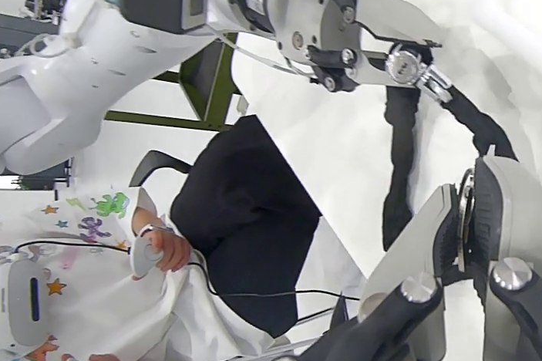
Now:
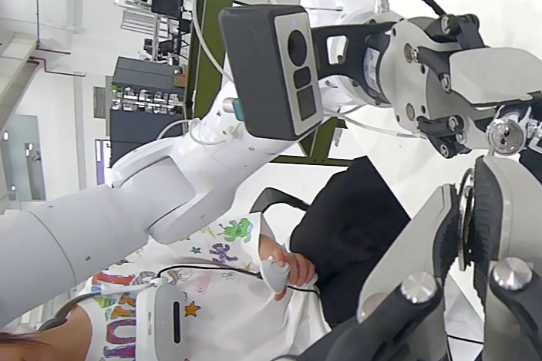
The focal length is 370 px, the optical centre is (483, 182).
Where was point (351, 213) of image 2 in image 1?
[235, 171]
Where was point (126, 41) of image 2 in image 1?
out of view
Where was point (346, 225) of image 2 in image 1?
[230, 184]
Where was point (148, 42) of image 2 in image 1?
out of view
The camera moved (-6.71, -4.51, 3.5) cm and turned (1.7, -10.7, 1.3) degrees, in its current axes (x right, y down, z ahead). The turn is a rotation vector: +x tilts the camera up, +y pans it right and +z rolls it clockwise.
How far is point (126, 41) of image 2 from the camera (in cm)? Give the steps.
Same point in image 1: out of view, so can't triangulate
Depth ≈ 452.7 cm
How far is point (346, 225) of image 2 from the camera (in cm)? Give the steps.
Same point in image 1: (230, 184)
Lens distortion: too large to triangulate
Depth ≈ 64.8 cm
